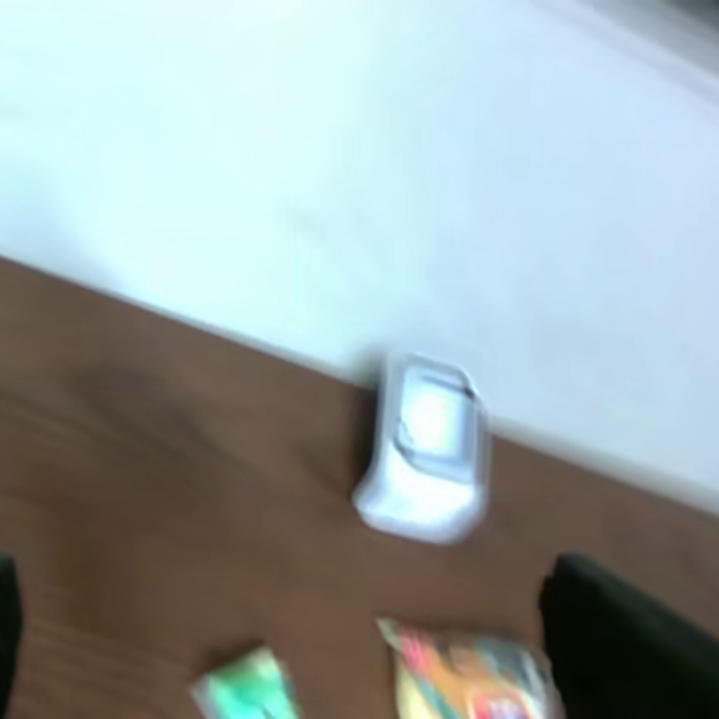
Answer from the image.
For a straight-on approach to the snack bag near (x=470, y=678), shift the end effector 123 mm to the right and 293 mm down.
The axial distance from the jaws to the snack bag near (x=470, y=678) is 212 mm.
